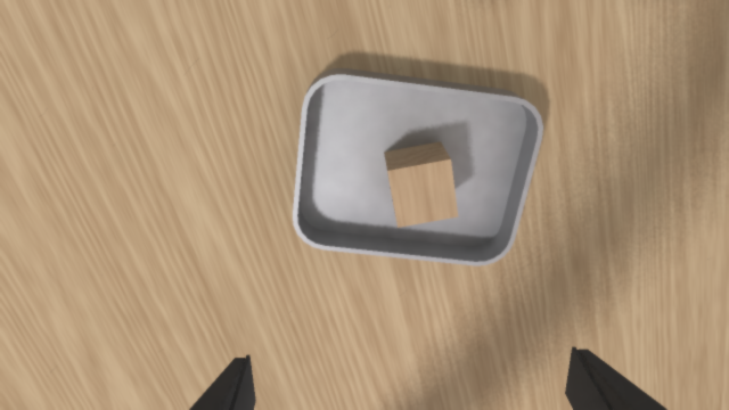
**Question:** Would the gripper have to move left or right to meet the block?
**Answer:** right

**Question:** Would the gripper have to move left or right to meet the point at (x=107, y=377)?
**Answer:** left

**Question:** Is the point at (x=366, y=70) left or right of the gripper, and by how much? (in m) A rough figure will do.
**Answer:** left: 0.01 meters

**Question:** How big is the gap between the gripper tips and the tray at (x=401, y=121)? (in m) A rough figure will do.
**Answer:** 0.22 meters

**Question:** Tell me how much farther the gripper must advance to line up with the block. (in m) A rough figure will do.
**Answer:** 0.18 meters

